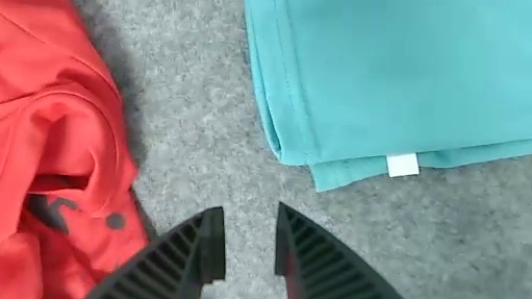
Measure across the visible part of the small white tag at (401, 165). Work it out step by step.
Actual size ≈ 1.4 cm
Edges: (388, 167), (418, 163)
Size in pixels = √((418 − 388)² + (167 − 163)²) = 30 px
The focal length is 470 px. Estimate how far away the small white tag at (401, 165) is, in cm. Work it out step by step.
Distance from the camera = focal length × actual size / size in pixels = 470 × 1.4 / 30 = 21.9 cm
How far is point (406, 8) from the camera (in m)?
0.231
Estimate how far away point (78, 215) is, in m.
0.238
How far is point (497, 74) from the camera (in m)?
0.227
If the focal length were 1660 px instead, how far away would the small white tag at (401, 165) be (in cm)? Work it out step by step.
Distance from the camera = focal length × actual size / size in pixels = 1660 × 1.4 / 30 = 77.5 cm
